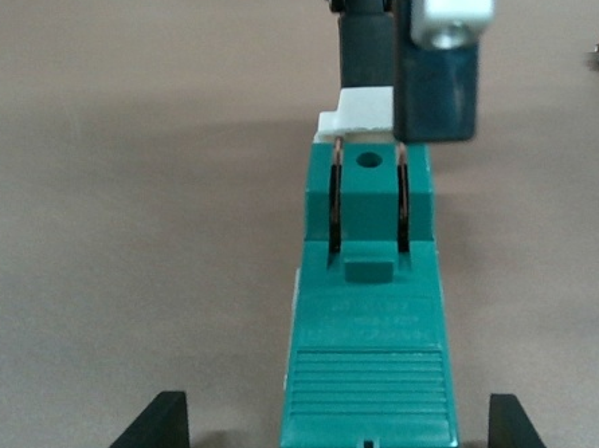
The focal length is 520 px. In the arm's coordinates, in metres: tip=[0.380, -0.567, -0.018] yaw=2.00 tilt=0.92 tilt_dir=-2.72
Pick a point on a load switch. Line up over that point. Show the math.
Load switch: pixel (367, 342)
Where the gripper would land: (338, 423)
Error right in the image ≈ 0.010 m
Error up in the image ≈ 0.002 m
Image right, in the arm's axes = (cos(yaw), sin(yaw)) = (cos(2.00), sin(2.00)) = (-0.416, 0.909)
Image up, in the arm's axes = (-sin(yaw), cos(yaw)) = (-0.909, -0.416)
Move = error right × image right + error up × image up = 0.010 × (-0.416, 0.909) + 0.002 × (-0.909, -0.416) = (-0.006, 0.008) m
New position = tip + move = (0.380, -0.567) + (-0.006, 0.008) = (0.374, -0.559) m
Length of the move = √((-0.006)² + 0.008²) = 0.010 m
Lined up before moving (within 0.02 m)? 0.010 < 0.02, so yes
